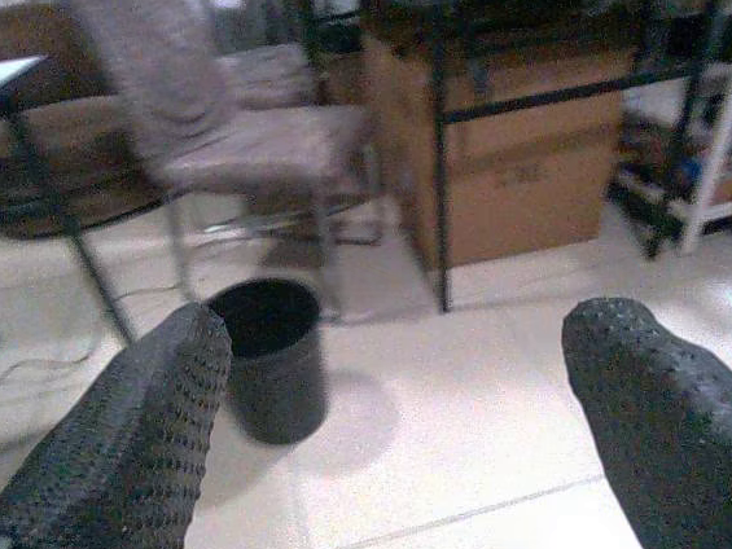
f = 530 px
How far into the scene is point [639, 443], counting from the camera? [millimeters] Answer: 75mm.
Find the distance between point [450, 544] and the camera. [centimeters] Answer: 79.9cm.
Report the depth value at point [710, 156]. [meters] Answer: 1.179m.
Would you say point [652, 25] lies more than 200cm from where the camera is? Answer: No.
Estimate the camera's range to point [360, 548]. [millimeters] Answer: 807mm.
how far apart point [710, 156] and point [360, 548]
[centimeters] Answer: 109.4cm.
